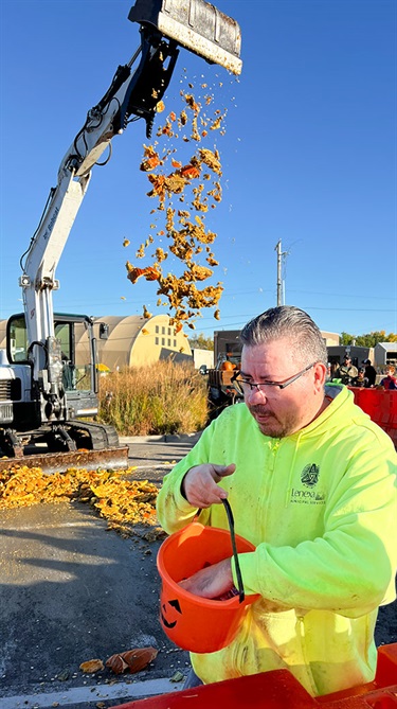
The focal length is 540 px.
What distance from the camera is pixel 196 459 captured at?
205 centimetres

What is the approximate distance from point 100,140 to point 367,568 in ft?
26.3

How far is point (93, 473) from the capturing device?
848 cm

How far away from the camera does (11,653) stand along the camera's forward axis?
12.0 feet

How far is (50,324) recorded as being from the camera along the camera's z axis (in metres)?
9.41

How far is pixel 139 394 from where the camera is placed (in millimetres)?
14109

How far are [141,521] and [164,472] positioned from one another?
3018 millimetres

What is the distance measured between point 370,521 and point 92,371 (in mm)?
9518

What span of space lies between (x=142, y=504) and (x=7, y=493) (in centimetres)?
195

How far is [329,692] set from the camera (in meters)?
1.60

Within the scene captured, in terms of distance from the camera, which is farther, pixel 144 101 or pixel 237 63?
pixel 144 101

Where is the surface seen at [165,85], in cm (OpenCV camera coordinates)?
(-42, -342, 680)

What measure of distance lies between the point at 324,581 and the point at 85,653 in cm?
291

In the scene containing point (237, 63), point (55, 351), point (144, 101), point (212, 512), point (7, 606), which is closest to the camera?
point (212, 512)

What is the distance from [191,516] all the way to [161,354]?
34488 millimetres

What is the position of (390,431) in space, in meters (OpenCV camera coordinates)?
(2.90, 1.17, 8.11)

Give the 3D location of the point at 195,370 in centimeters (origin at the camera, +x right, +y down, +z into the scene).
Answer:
(-10, 50, 1700)

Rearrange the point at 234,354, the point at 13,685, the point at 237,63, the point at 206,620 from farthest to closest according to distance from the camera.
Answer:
the point at 234,354, the point at 237,63, the point at 13,685, the point at 206,620

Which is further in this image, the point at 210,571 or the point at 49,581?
the point at 49,581

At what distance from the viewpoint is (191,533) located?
70.4 inches

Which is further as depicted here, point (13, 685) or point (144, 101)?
point (144, 101)

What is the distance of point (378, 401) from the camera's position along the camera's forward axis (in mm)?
8609

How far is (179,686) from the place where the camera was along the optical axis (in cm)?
326
